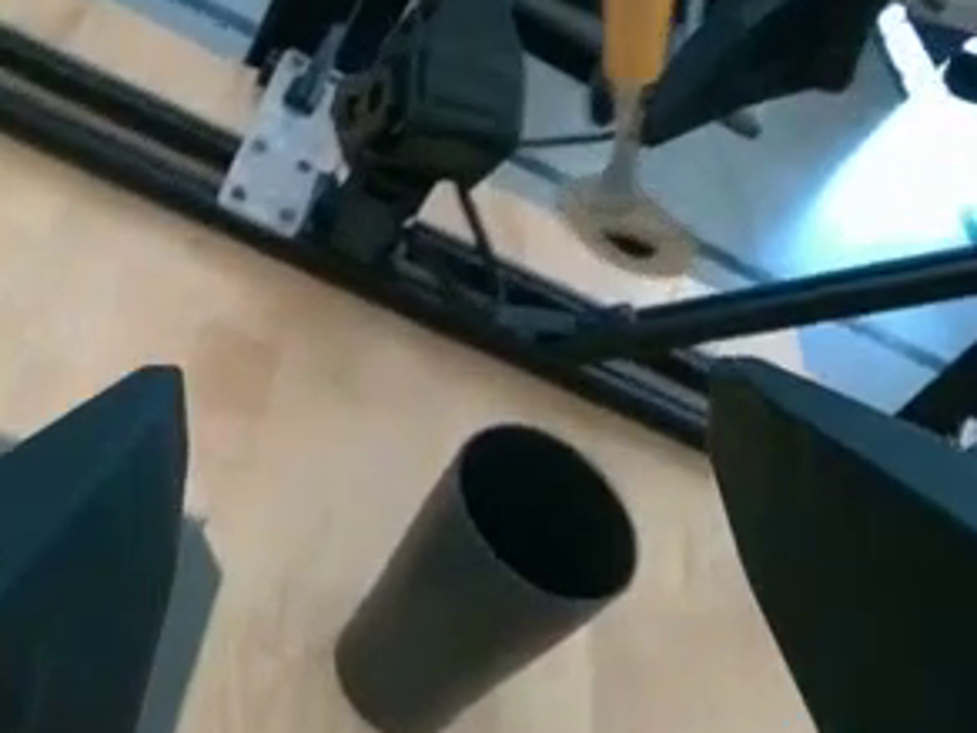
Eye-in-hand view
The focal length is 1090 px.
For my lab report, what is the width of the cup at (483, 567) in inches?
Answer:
2.5 in
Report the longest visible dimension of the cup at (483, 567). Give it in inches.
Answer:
5.7 in
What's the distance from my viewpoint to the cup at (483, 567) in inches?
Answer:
14.7 in
